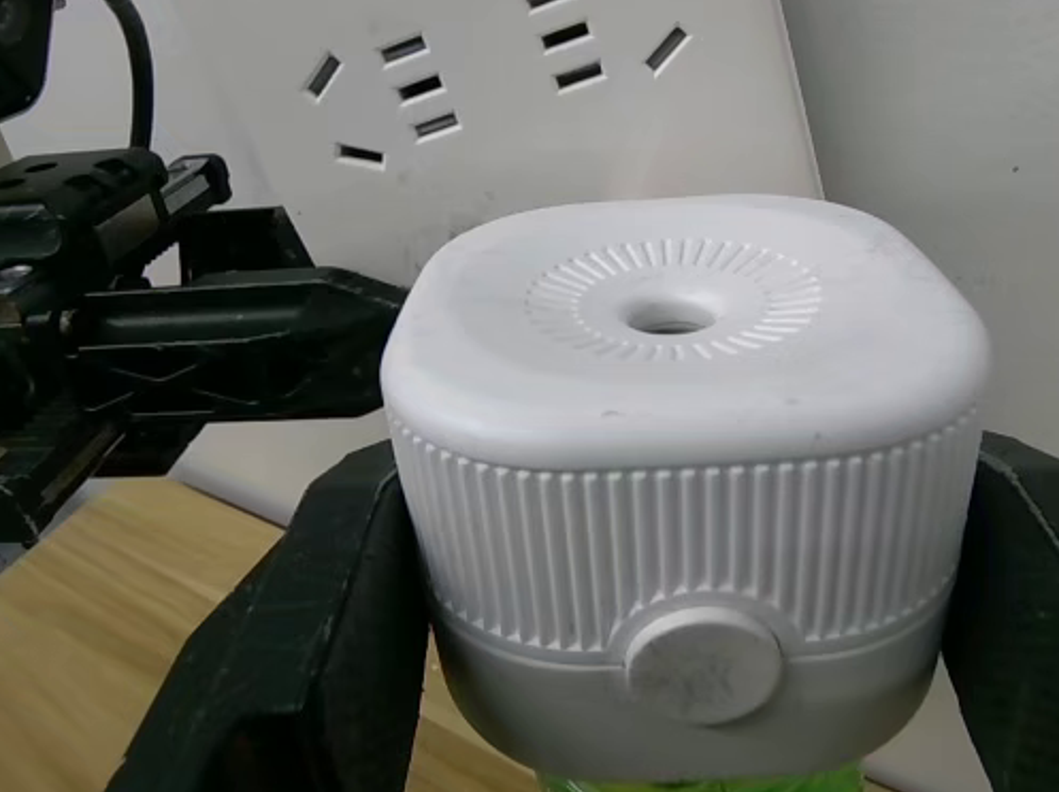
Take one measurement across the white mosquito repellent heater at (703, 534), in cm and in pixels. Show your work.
Real size ≈ 4.9 cm
Opposite edges: (416, 534), (964, 534)
Size in pixels = 964 - 416 = 548 px
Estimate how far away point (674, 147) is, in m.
0.13
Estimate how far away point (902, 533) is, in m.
0.07
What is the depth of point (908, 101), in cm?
15.3
